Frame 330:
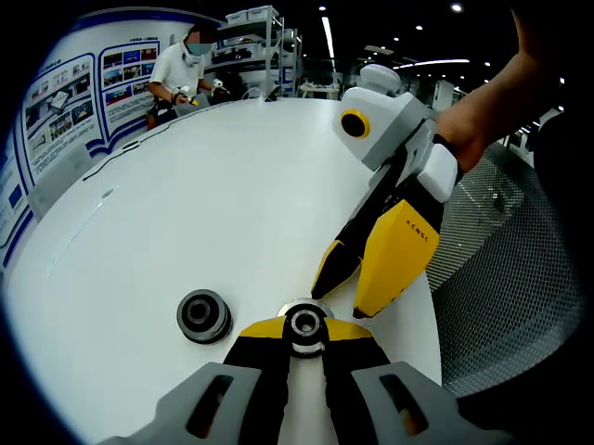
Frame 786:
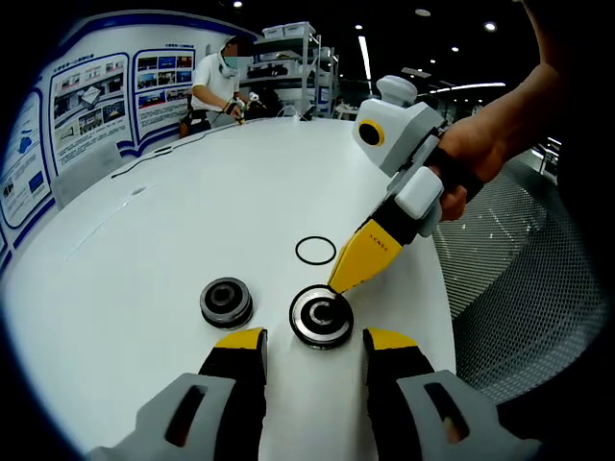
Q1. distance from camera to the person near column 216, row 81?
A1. 1.046 m

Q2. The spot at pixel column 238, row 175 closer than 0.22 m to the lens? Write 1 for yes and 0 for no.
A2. 0

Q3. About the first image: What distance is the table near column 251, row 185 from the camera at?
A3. 0.284 m

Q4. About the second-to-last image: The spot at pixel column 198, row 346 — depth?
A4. 0.116 m

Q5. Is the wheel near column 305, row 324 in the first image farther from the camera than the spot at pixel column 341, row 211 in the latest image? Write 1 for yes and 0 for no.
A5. 0

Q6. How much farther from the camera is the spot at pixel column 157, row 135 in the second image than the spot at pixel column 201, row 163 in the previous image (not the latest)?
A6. 1.270 m

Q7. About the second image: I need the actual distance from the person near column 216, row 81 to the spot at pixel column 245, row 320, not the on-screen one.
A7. 1.631 m

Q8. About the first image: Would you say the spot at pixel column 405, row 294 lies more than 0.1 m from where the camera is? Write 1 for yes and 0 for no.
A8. 1

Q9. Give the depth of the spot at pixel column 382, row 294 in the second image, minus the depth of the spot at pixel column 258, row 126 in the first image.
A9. -0.398 m

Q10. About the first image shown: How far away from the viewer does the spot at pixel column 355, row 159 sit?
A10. 0.371 m

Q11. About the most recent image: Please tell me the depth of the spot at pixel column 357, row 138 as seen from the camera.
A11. 0.176 m

